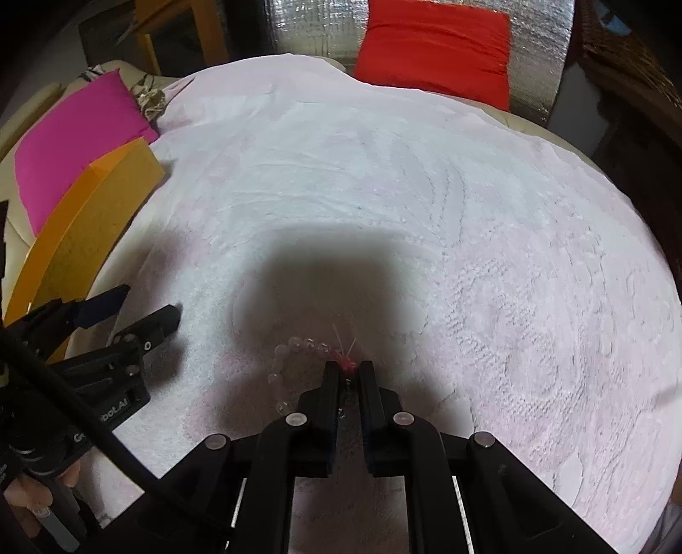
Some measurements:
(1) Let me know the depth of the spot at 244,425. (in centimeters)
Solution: 11.5 cm
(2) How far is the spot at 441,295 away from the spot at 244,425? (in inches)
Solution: 5.0 in
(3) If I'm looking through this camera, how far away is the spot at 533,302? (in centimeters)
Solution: 13.9 cm
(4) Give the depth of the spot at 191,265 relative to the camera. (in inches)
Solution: 6.6 in
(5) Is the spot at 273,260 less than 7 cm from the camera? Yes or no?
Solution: no
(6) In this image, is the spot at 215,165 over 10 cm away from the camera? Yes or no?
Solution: yes
